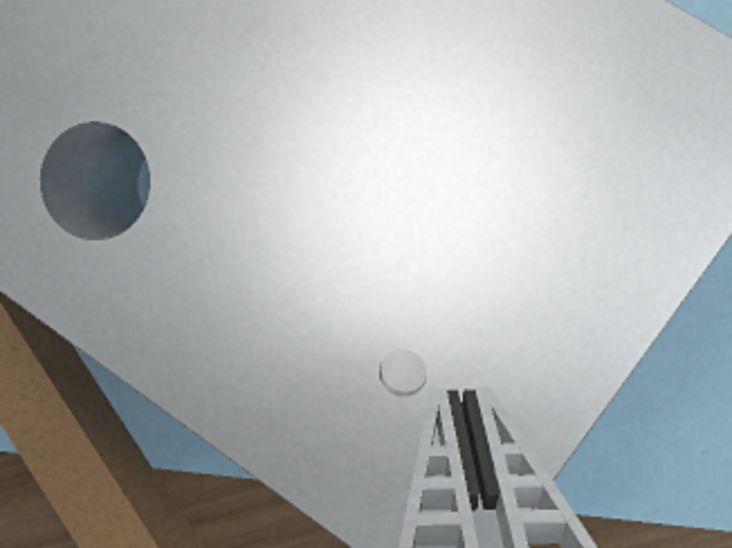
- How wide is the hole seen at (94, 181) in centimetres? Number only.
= 2.9
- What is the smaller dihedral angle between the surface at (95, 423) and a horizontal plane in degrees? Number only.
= 89
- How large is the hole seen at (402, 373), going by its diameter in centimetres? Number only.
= 1.1
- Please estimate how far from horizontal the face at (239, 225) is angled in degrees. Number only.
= 0
